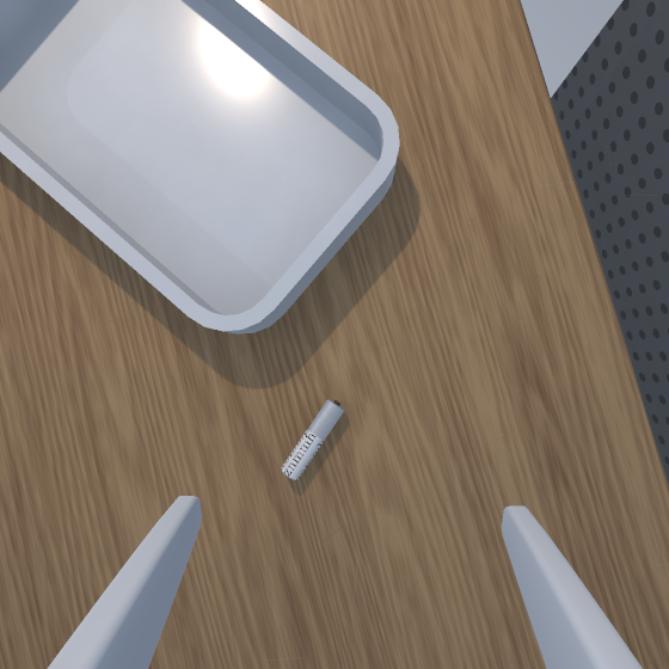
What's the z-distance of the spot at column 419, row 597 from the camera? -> 24.6 centimetres or so.
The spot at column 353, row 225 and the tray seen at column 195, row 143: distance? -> The distance is about 10.0 centimetres.
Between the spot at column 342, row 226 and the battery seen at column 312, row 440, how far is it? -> Approximately 10.7 centimetres.
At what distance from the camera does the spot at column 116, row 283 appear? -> Estimated at 26.2 centimetres.
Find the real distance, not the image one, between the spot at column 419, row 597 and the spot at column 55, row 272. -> Estimated: 26.2 centimetres.
